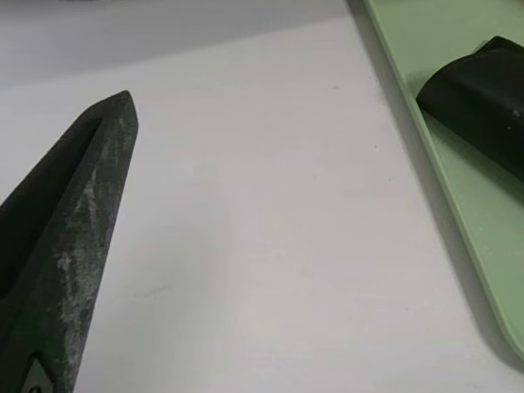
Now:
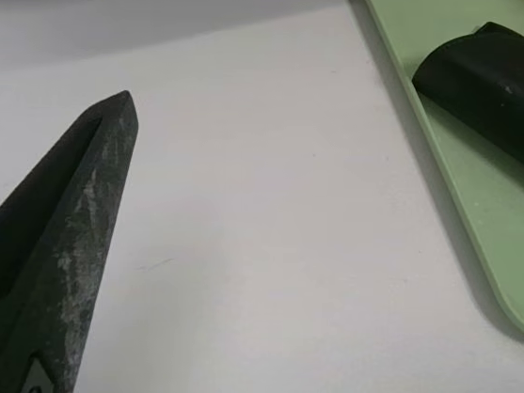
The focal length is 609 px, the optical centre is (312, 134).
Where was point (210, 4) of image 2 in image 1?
[208, 16]
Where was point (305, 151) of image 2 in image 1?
[305, 173]
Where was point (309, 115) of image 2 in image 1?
[310, 134]
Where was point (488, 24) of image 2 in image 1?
[495, 39]
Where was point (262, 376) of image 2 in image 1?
out of view
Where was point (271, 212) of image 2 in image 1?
[270, 237]
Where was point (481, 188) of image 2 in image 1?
[486, 212]
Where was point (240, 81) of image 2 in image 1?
[239, 98]
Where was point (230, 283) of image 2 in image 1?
[228, 311]
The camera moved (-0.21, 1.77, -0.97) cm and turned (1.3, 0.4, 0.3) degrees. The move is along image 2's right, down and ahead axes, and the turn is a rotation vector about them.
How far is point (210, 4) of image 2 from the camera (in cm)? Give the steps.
In image 1: (208, 16)
Lens distortion: small
Corrected for the turn = (208, 16) rotated by (-1.3, -0.4, -0.3) degrees = (203, 31)
Shift in y = 31 - 4 = 27 px
Pixels from centre = 31 - 134 = -103 px
Depth = (focal length * move down - pixels from centre * move ahead) / shift = (609 * 1.77 - (-103) * (-0.97)) / 27 = (1077.93 - 99.91) / 27 = 978.02 / 27 = 36.2 cm
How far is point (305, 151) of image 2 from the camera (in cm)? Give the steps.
In image 1: (305, 173)
Lens distortion: small
Corrected for the turn = (305, 173) rotated by (-1.3, -0.4, -0.3) degrees = (301, 187)
Shift in y = 187 - 151 = 36 px
Pixels from centre = 187 - 134 = 53 px
Depth = (focal length * move down - pixels from centre * move ahead) / shift = (609 * 1.77 - 53 * (-0.97)) / 36 = (1077.93 - (-51.41)) / 36 = 1129.34 / 36 = 31.4 cm
